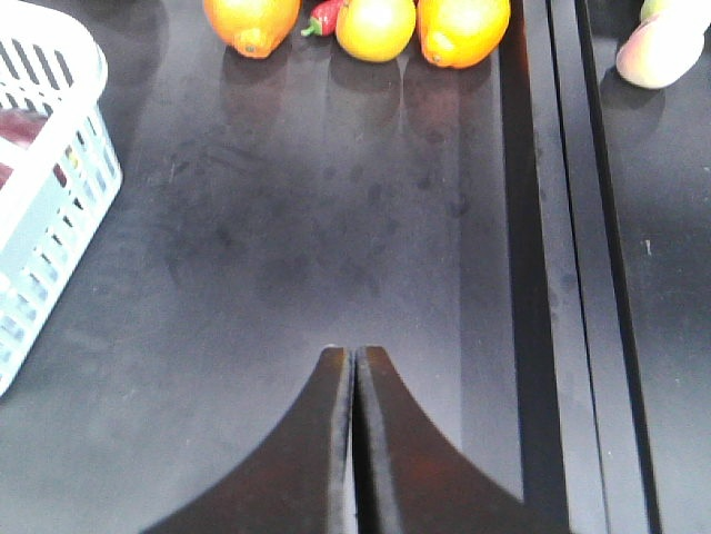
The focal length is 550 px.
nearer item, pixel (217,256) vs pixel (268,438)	pixel (268,438)
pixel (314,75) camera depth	57.5 cm
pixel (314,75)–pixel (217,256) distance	22.9 cm
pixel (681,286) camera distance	49.1 cm
